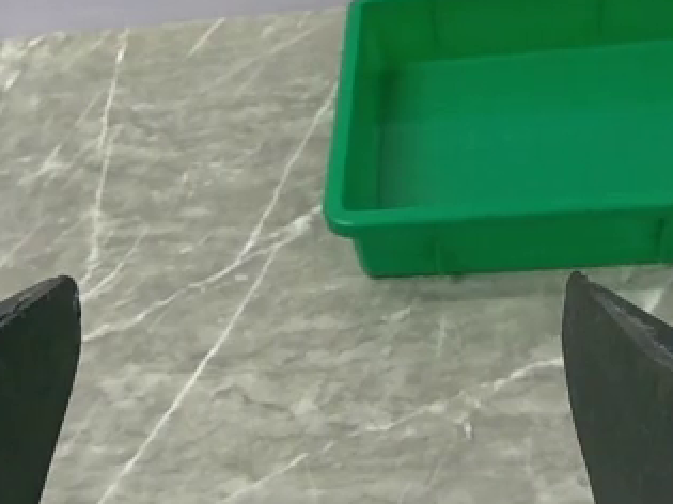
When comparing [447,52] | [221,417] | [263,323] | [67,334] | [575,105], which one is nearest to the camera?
[67,334]

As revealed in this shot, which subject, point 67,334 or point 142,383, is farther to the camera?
point 142,383

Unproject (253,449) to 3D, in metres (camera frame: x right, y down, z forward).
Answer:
(-0.044, 0.103, 0.447)

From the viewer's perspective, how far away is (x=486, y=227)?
18.29 inches

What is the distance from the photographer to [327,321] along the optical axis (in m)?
0.497

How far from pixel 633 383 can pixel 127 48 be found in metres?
0.704

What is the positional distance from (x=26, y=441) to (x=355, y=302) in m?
0.380

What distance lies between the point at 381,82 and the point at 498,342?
25.2 centimetres

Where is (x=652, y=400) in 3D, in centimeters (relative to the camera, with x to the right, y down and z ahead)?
(3.9, 1.8, 10.4)

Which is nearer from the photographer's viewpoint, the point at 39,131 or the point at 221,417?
the point at 221,417

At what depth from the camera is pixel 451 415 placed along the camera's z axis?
1.452 ft

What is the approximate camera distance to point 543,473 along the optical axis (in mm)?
412

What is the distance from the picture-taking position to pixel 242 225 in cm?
56.5

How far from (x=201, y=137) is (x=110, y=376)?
0.217 meters

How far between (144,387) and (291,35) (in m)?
0.358

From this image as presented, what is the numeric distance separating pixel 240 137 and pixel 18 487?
1.708 ft

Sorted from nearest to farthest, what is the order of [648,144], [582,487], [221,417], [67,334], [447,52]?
[67,334] → [582,487] → [221,417] → [648,144] → [447,52]

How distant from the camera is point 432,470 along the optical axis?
1.386 feet

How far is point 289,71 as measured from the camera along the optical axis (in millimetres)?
681

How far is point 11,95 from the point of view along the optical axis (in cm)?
72.5

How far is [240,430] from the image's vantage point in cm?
45.7

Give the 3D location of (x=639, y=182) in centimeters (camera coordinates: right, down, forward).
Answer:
(19.5, -4.5, 53.4)

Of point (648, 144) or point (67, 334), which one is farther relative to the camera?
point (648, 144)
